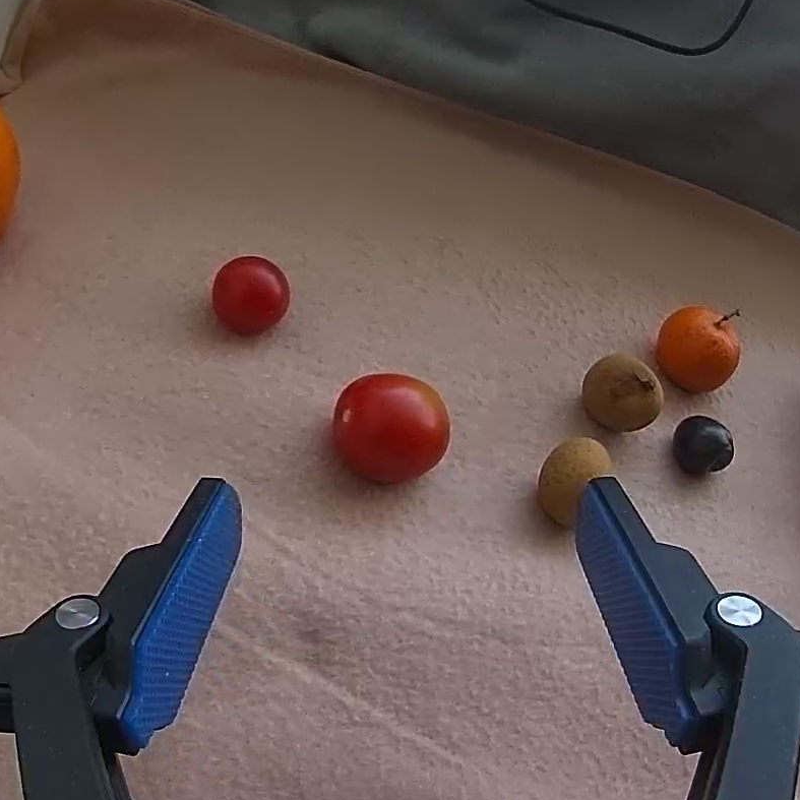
Could a parallel gripper set to 2.3 inches close around the red tomato at (x=389, y=427)? True or false? Answer: True.
camera to the red tomato at (x=389, y=427) distance pls
Use inches. Roughly is fine. Answer: Roughly 6 inches.
If I'm looking through this camera, how far away is the smaller orange fruit at (x=700, y=349) in inches? Roughly is fine. Answer: Roughly 9 inches.
